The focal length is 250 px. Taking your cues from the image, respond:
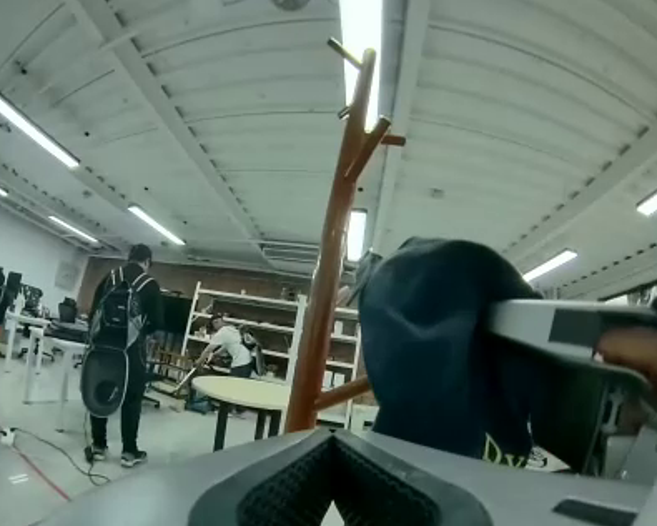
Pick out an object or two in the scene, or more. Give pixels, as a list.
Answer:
- cap [439, 347]

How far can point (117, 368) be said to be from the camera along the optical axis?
1.268 metres

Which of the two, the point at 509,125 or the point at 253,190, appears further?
the point at 253,190

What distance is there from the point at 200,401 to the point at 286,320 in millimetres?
1828

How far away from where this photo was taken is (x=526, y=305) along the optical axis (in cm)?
12.2

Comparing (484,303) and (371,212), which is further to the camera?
(371,212)

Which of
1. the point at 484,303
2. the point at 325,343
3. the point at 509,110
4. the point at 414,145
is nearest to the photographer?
the point at 484,303

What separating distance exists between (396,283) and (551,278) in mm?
4997

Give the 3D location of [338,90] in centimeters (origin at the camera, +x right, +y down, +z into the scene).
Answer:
(7.5, -127.3, 173.1)

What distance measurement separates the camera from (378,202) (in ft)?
8.901

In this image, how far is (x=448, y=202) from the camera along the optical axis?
2.642m

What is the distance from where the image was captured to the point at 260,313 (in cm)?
407.8

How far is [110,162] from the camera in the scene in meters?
2.607

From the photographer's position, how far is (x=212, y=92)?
1.817m

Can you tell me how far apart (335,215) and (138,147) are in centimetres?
325.0

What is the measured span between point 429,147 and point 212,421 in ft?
12.471

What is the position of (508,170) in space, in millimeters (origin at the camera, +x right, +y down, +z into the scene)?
(1607, -895, 2010)

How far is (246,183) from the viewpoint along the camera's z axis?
296.6 cm
